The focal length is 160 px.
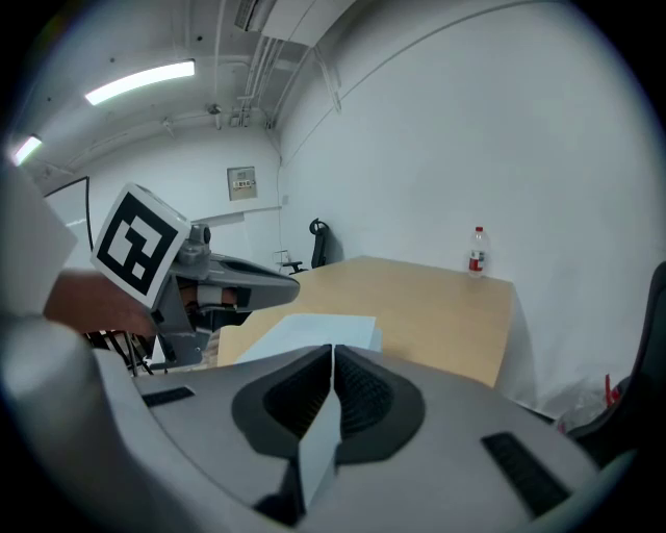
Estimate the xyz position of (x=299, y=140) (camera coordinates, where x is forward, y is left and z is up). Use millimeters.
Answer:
(1705, 481, 1646)

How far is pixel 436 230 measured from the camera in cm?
75.5

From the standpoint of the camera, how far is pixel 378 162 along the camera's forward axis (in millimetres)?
936

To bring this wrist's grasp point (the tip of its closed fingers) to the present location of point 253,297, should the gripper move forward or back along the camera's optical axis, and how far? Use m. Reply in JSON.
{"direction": "forward", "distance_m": 0.033}

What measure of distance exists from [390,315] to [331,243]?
128.4 cm

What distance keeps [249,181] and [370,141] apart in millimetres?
2234

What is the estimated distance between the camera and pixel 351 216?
130.2 cm

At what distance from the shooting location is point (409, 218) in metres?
0.88

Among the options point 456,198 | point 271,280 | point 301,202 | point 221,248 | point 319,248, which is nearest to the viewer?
point 271,280

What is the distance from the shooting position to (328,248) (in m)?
1.73

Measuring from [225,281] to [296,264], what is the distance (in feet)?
6.13

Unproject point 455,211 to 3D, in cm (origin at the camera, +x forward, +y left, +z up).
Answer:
(64.4, -58.7, 26.7)

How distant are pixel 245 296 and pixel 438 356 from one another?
1.212 feet

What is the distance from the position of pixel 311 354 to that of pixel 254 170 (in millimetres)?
3070

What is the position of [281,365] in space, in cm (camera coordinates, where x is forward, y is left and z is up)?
(7.4, 2.9, -5.4)

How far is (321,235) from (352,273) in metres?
0.80

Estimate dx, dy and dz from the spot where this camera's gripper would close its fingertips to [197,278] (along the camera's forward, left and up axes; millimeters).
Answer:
(-7, 102, 43)

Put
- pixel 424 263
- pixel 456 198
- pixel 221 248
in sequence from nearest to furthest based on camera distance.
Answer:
pixel 456 198 → pixel 424 263 → pixel 221 248

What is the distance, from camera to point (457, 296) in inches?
18.99

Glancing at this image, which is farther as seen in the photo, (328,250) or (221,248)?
(221,248)

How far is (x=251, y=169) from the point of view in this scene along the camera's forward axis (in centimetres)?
222.9

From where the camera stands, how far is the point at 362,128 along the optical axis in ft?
3.06

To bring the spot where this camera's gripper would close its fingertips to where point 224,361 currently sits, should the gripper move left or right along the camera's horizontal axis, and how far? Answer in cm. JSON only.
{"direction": "left", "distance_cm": 27.0}

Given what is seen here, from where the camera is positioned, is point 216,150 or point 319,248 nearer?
point 319,248

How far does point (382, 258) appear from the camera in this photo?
1134 mm

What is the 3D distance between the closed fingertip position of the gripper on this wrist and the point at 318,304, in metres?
0.48

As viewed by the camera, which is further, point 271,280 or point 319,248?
point 319,248
